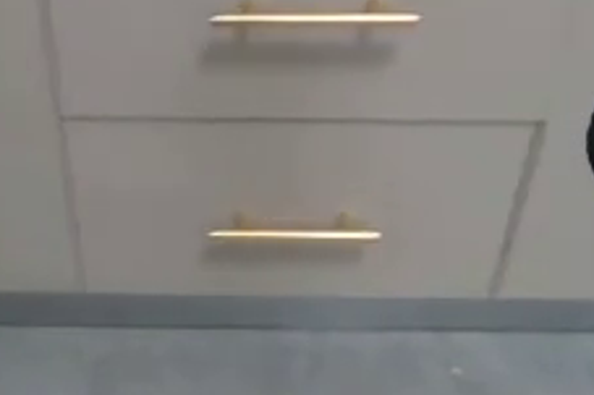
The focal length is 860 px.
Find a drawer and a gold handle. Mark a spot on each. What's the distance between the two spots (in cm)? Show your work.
Drawer: at (419, 181), depth: about 71.9 cm
Gold handle: at (247, 231), depth: about 74.7 cm
Offset across the image: about 15.1 cm
Depth offset = 74.7 - 71.9 = 2.8 cm
Distance = sqrt(offset across the image^2 + depth offset^2) = sqrt(15.1^2 + 2.8^2) = 15.4 cm
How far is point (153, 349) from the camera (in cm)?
89.9
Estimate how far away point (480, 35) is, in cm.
63.2
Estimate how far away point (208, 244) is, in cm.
77.6
